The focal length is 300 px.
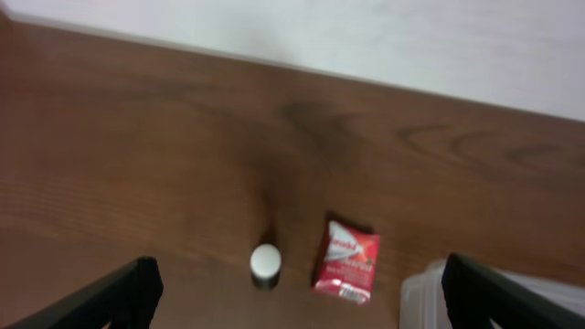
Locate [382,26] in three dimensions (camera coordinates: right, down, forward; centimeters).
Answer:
(12.8, -20.1, 43.0)

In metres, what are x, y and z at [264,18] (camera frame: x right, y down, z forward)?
(-0.045, -0.223, 0.449)

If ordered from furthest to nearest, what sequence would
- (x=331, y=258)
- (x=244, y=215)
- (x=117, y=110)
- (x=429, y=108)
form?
(x=429, y=108) > (x=117, y=110) > (x=244, y=215) > (x=331, y=258)

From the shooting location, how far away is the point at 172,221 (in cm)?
40.7

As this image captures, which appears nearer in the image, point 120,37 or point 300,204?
point 300,204

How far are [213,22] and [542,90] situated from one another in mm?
557

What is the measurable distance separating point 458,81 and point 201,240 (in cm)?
48.6

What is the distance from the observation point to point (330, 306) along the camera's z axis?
1.248 ft

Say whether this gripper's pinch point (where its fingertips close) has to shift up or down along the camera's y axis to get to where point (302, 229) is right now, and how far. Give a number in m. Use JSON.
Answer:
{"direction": "down", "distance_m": 0.057}

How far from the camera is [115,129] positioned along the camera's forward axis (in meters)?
0.46

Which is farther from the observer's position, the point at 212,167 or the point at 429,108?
the point at 429,108

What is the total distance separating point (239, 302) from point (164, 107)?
32.3 centimetres

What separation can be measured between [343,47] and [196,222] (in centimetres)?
34.9

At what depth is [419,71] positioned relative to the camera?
0.50 meters

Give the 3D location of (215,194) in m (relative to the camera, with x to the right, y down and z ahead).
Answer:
(-0.114, 0.042, 0.429)

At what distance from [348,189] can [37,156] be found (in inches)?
18.12

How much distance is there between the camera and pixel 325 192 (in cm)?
44.7

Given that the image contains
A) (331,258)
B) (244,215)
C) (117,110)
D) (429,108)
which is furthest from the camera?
(429,108)

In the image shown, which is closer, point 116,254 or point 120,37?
point 116,254

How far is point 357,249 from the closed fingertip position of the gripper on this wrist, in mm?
304

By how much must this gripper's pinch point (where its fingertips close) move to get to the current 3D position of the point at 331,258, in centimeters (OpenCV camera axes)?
(4.7, 8.2, 27.5)

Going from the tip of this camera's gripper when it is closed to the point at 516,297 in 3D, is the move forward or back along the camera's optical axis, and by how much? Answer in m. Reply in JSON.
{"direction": "back", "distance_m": 0.030}

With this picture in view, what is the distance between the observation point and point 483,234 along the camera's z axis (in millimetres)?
442

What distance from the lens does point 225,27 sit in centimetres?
47.7

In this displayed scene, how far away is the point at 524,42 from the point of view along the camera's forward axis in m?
0.42

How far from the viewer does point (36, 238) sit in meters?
0.38

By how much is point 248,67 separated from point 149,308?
0.50 metres
